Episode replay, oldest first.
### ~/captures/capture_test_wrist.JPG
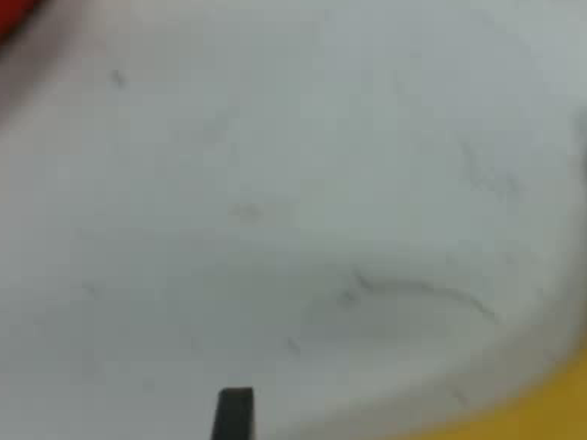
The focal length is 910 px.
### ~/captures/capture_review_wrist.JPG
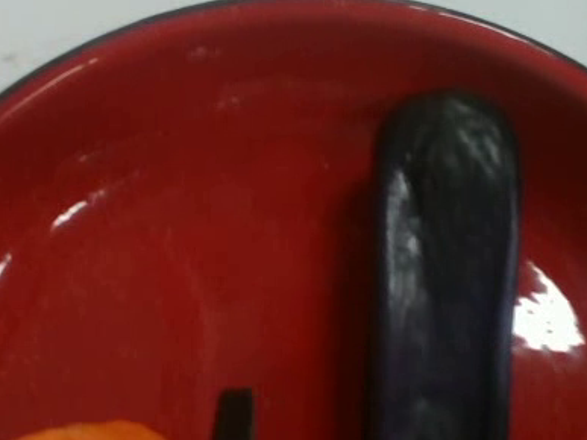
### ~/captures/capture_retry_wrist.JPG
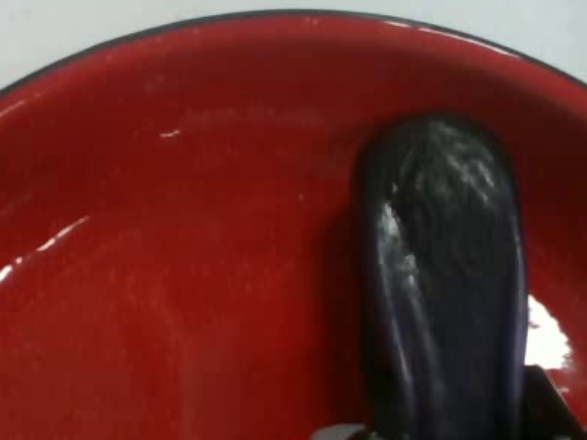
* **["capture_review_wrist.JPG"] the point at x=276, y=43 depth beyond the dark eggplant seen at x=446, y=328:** 48 mm
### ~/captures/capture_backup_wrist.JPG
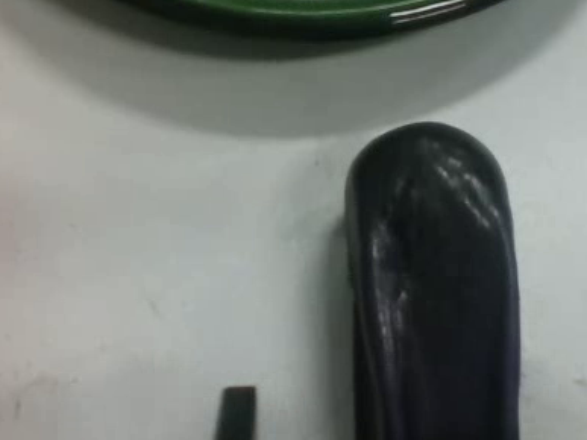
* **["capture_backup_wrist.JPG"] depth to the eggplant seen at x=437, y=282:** 216 mm
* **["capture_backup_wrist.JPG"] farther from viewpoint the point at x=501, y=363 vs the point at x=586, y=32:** the point at x=586, y=32
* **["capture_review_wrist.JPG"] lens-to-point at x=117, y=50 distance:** 257 mm
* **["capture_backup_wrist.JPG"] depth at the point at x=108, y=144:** 266 mm
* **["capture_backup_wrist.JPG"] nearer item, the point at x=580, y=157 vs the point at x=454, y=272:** the point at x=454, y=272
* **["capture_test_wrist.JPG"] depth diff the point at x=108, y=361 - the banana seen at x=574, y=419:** 47 mm
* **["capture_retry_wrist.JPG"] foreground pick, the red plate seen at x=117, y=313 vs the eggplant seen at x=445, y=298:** the eggplant
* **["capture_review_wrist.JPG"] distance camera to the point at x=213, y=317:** 258 mm
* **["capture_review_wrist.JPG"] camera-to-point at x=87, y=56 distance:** 255 mm
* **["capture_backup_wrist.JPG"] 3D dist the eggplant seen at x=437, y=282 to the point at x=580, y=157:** 76 mm
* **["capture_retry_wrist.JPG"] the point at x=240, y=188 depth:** 249 mm
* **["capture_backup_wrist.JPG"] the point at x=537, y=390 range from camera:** 236 mm
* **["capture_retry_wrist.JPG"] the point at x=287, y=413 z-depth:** 226 mm
